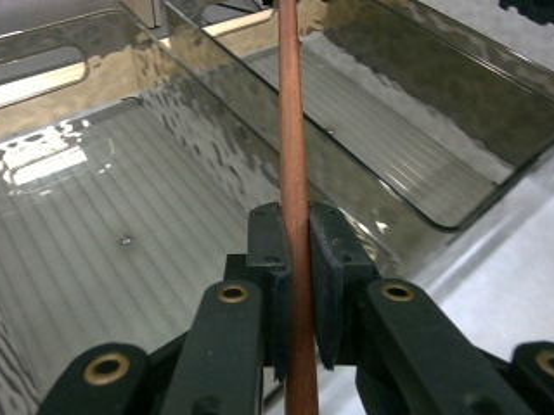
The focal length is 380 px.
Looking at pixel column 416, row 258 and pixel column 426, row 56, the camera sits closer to pixel column 416, row 258.
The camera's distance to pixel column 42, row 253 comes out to 22.1 centimeters.
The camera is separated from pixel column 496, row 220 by 28.4 centimeters.
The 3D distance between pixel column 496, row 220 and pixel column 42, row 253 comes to 31.2 centimeters.
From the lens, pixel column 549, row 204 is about 30.1 centimeters away.
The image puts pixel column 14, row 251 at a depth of 21.9 centimeters.
